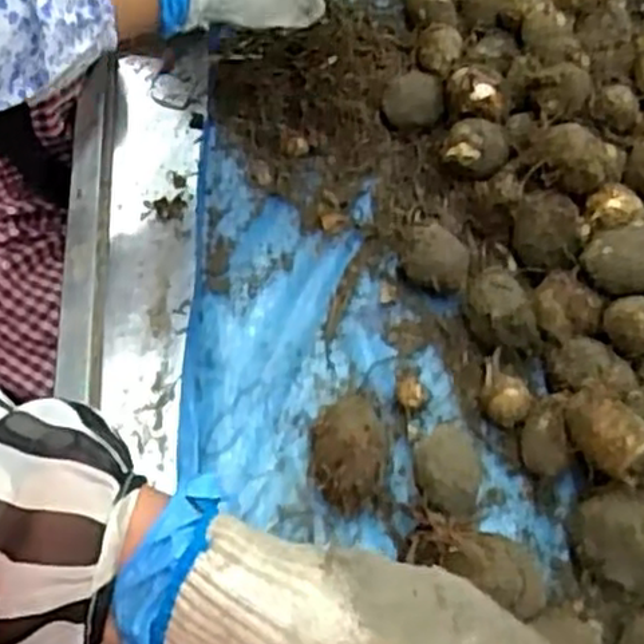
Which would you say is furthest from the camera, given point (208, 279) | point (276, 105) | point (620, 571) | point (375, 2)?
point (375, 2)

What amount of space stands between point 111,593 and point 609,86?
461 millimetres

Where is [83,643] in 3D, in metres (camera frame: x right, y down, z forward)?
(-0.084, 0.112, 0.326)

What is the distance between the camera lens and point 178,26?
19.74 inches

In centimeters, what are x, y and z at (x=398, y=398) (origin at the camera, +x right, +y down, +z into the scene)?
(4.3, 4.2, 52.2)

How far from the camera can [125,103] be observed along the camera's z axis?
0.636 m

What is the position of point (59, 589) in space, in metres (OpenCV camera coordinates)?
(-0.089, 0.090, 0.311)

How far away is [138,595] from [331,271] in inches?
11.50

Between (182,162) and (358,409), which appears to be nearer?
(358,409)

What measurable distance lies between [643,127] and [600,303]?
0.499ft

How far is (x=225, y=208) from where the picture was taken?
1.949ft

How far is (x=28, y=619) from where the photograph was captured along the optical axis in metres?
0.312

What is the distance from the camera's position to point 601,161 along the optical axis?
21.81 inches

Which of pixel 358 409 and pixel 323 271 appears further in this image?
pixel 323 271

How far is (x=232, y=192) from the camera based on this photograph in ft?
1.966

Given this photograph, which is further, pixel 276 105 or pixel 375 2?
pixel 375 2

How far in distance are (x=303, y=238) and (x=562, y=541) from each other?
0.768 feet

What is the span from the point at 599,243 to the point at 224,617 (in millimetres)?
318

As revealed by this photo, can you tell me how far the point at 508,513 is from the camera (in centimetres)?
50.4

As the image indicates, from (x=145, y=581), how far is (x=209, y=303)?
0.263 meters

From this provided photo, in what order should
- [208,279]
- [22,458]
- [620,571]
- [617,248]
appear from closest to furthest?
[22,458] → [620,571] → [617,248] → [208,279]

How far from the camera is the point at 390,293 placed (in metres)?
0.569

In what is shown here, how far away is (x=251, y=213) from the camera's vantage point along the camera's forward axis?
23.31 inches
